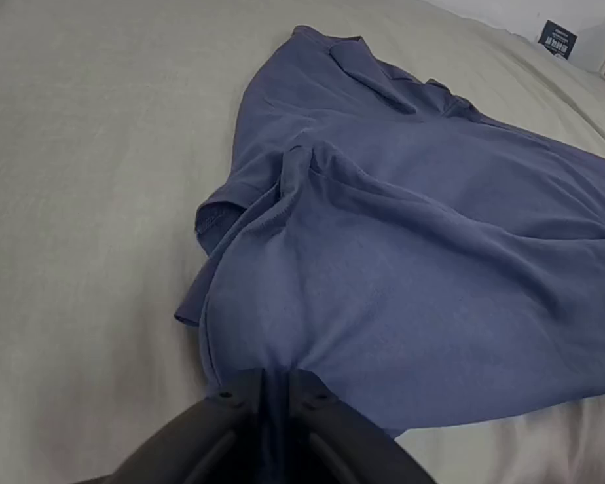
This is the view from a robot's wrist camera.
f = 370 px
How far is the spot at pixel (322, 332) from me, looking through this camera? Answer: 0.146 m
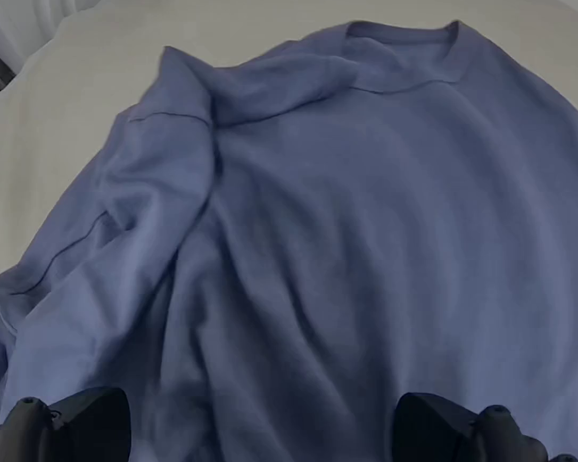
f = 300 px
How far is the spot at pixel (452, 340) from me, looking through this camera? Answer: 0.103 m
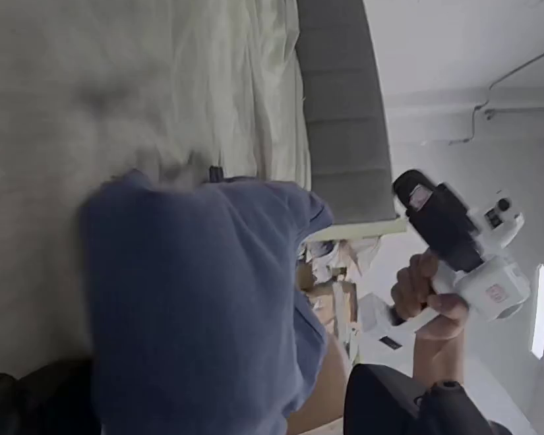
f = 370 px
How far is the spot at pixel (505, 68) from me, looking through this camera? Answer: 3.619 m
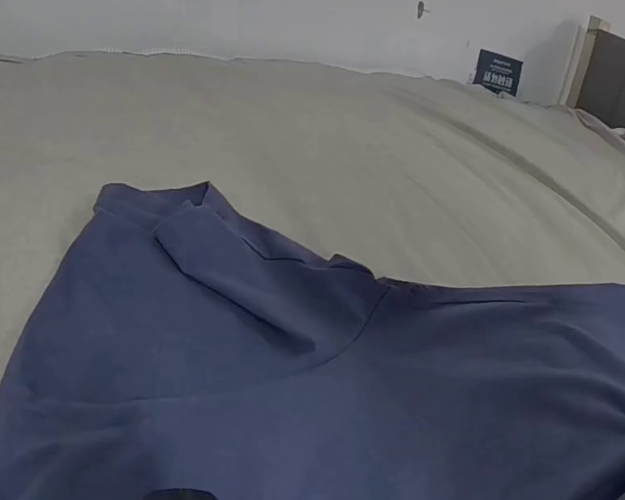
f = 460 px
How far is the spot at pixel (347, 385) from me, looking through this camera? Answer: 0.237 m
